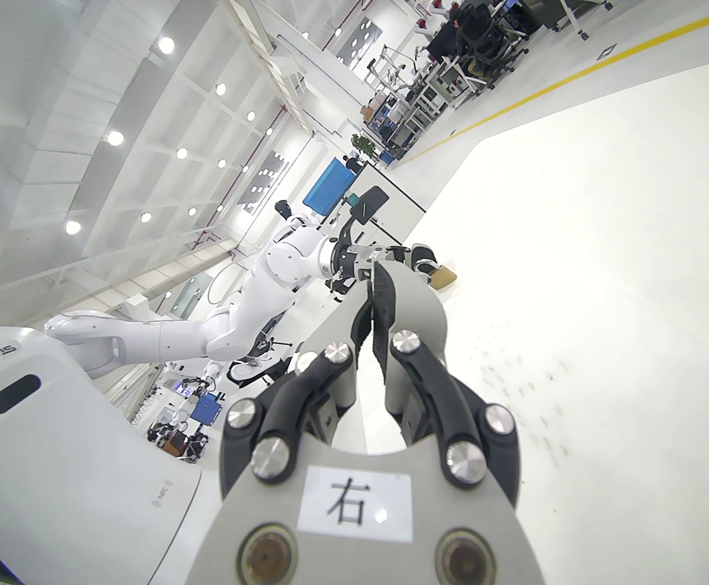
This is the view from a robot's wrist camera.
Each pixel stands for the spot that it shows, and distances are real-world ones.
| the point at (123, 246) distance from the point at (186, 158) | 72 inches |
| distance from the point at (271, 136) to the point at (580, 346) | 253 inches |
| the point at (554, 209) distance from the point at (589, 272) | 4 inches |
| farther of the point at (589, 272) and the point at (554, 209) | The point at (554, 209) |
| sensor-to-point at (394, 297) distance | 4 inches |
